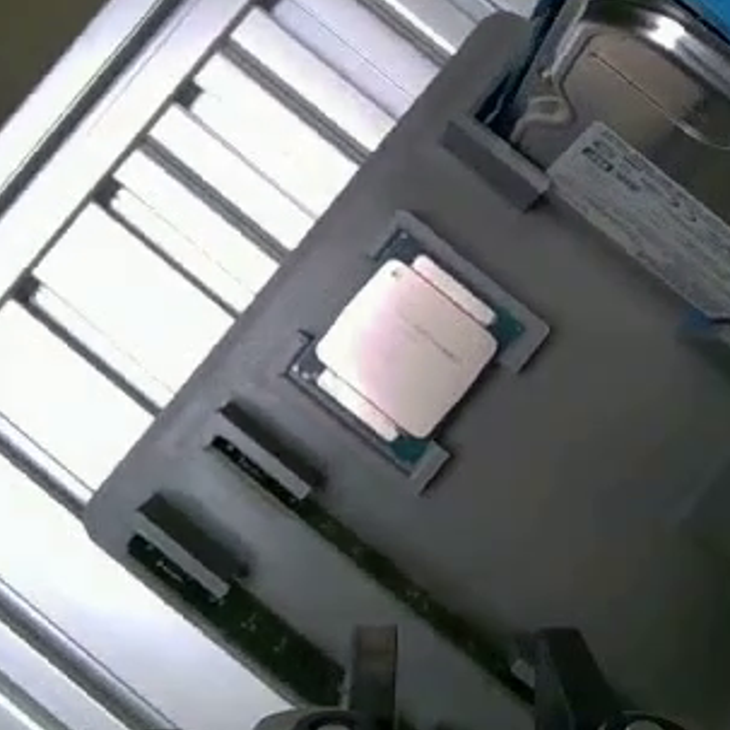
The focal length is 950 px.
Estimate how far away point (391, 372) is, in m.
0.275
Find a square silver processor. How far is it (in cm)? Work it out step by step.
Location: (403, 352)
Edges: (355, 414), (457, 286)
Apparent span = √((457 − 355)² + (414 − 286)²) = 164 px
True span ≈ 4.8 cm
Distance from the camera = focal length × true span ÷ apparent span = 950 × 4.8 ÷ 164 = 27.8 cm
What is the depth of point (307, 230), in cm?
29.7
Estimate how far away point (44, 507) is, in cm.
29.5
